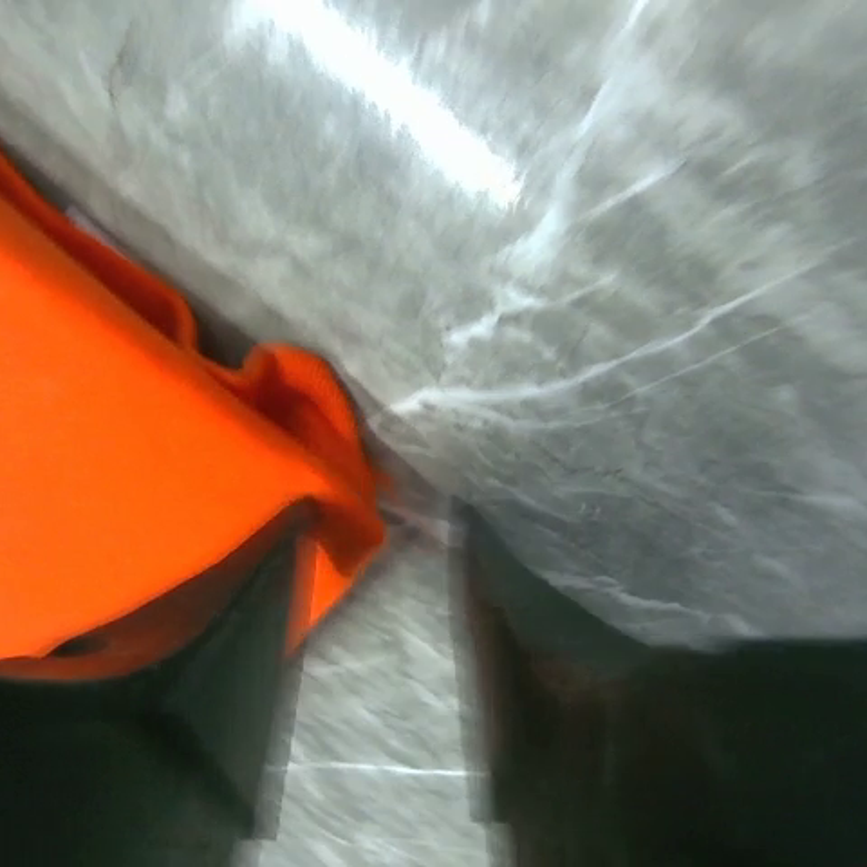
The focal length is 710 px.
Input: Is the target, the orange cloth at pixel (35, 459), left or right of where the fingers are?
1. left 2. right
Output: 1
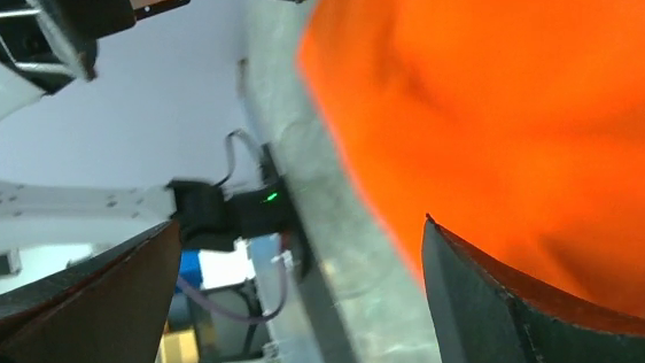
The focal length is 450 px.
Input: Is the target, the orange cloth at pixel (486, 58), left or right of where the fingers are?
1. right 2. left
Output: 1
